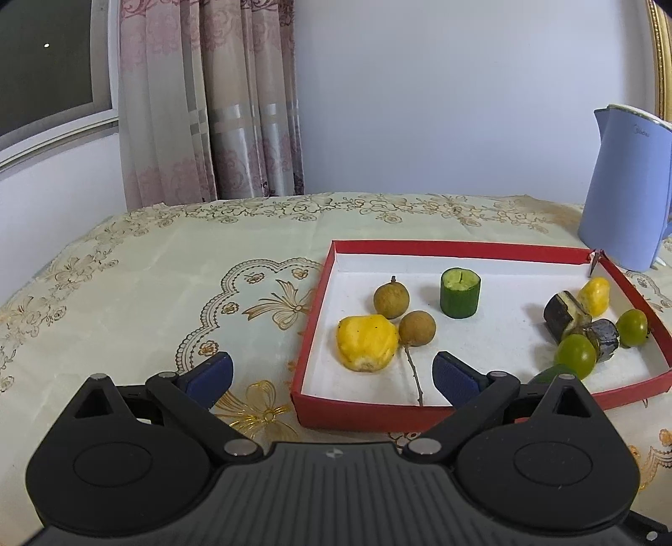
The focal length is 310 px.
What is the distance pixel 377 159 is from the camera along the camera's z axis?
111.6cm

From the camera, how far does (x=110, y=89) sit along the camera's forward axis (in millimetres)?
609

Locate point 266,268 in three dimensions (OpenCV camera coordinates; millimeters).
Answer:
(-74, -12, 340)

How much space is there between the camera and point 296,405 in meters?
0.163

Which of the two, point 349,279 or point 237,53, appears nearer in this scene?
point 349,279

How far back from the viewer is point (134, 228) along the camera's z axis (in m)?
0.466

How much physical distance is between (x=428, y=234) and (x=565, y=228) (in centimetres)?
26.8

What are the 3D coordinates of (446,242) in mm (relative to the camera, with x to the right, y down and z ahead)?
(113, -37, 302)

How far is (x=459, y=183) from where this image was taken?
1032mm

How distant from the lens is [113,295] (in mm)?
306

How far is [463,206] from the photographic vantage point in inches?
19.33

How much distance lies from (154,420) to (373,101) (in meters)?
1.170

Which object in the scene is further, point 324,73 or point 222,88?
point 324,73

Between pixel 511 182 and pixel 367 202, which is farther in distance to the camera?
pixel 511 182

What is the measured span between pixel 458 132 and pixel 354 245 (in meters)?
0.883

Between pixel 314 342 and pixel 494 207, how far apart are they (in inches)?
17.08

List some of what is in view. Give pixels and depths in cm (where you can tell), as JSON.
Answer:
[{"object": "yellow pineapple chunk", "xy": [366, 343], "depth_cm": 20.6}, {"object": "red tray", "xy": [318, 303], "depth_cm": 24.1}, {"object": "blue electric kettle", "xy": [626, 185]}, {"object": "cream embroidered cloth", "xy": [147, 273], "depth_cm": 34.5}]

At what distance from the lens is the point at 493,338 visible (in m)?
0.228
